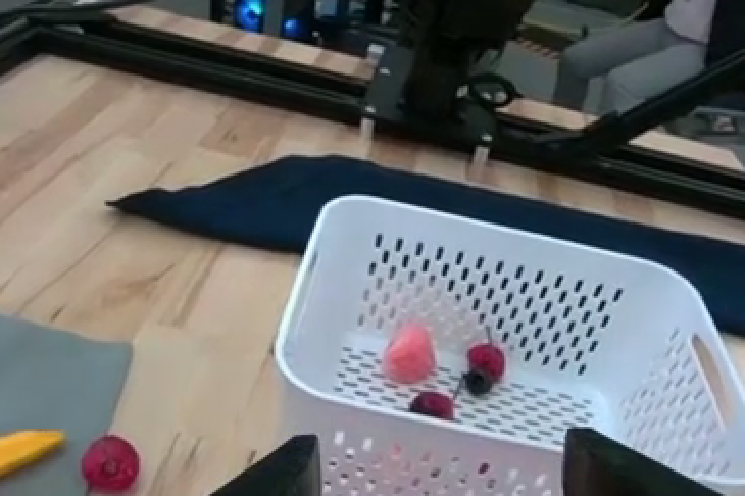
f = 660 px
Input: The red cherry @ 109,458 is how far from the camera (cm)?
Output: approx. 27.9 cm
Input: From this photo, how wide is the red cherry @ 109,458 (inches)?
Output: approx. 0.9 in
